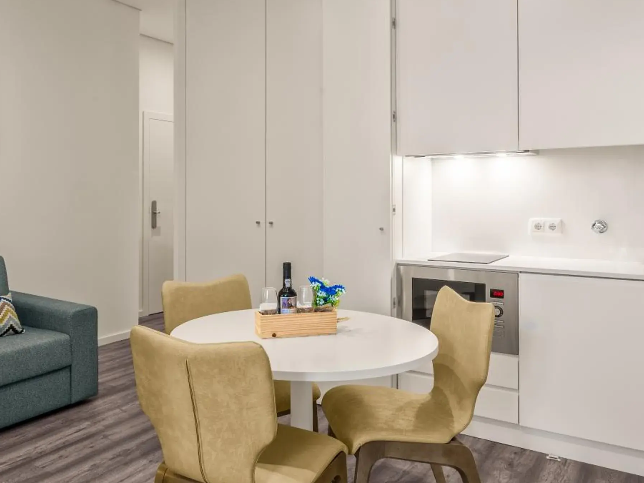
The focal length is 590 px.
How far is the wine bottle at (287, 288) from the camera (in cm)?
229.5
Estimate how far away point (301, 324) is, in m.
2.201
